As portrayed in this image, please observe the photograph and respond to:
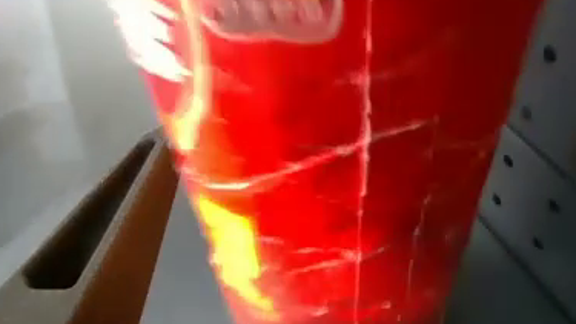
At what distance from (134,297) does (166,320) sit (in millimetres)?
136

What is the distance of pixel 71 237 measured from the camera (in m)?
0.09

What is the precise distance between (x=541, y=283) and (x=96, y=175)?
23.3cm

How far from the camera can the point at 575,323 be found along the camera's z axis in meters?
0.19

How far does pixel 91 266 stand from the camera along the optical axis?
8.4 cm

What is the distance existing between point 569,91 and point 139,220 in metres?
0.14

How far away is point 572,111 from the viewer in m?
0.16

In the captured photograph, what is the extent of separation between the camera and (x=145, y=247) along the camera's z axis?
10.2cm

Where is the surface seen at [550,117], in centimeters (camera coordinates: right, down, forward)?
(9.4, -1.6, 17.0)

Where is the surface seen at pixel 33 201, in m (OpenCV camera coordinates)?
(-0.133, 0.021, 0.282)

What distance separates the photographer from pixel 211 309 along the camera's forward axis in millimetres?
226

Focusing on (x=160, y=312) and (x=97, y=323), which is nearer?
(x=97, y=323)

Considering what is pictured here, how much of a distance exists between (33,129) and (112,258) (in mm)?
264

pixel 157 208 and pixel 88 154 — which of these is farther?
pixel 88 154

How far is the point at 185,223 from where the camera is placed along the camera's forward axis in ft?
0.85

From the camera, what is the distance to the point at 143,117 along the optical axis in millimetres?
310

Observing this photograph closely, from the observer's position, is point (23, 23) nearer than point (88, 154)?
No
